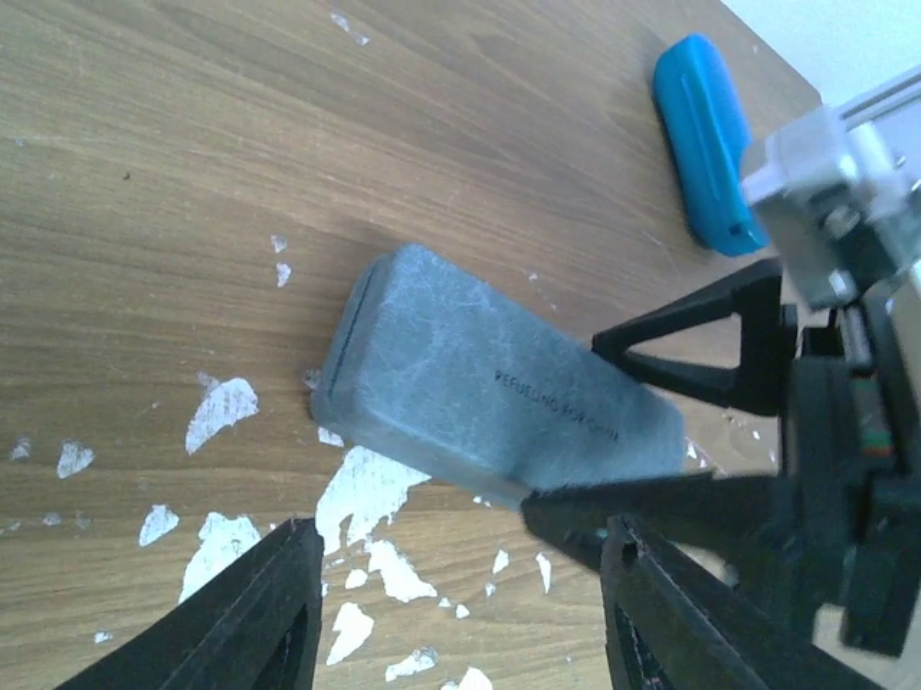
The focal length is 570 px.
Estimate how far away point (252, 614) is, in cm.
6.8
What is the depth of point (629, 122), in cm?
37.3
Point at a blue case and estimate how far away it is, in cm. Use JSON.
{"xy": [695, 97], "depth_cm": 37.5}
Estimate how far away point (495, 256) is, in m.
0.262
